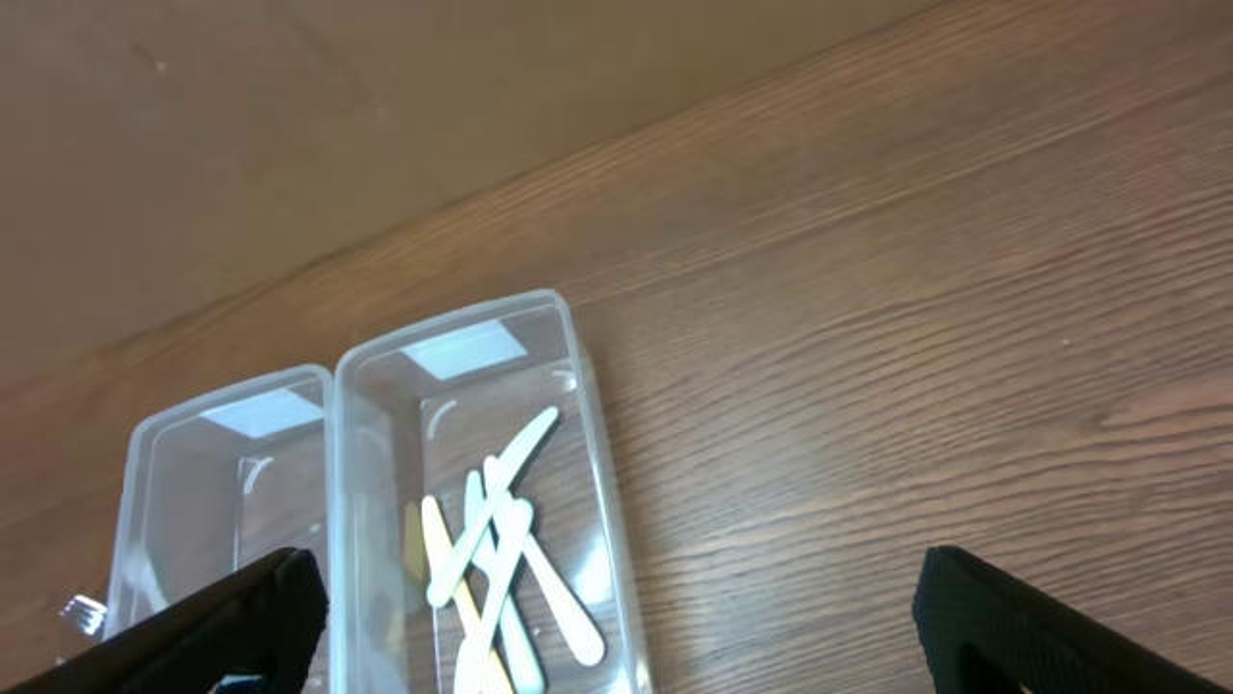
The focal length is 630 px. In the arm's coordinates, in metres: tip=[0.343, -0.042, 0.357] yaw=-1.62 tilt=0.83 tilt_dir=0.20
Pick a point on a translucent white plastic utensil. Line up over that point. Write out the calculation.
Translucent white plastic utensil: at (521, 652)
Going straight down, the gripper lands at: (748, 585)
Gap right in the picture ≈ -0.160 m
Gap up in the picture ≈ -0.047 m
Picture right, in the arm's axes = (cos(yaw), sin(yaw)) = (cos(-1.62), sin(-1.62)) = (-0.049, -0.999)
Picture up, in the arm's axes = (-sin(yaw), cos(yaw)) = (0.999, -0.049)
Move = gap right × picture right + gap up × picture up = -0.160 × (-0.049, -0.999) + (-0.047) × (0.999, -0.049) = (-0.039, 0.162) m
Target = tip + move = (0.343, -0.042) + (-0.039, 0.162) = (0.304, 0.120) m
Distance to move = √((-0.039)² + 0.162²) = 0.167 m
Lined up before the move (within 0.02 m)? 0.167 ≥ 0.02, so no
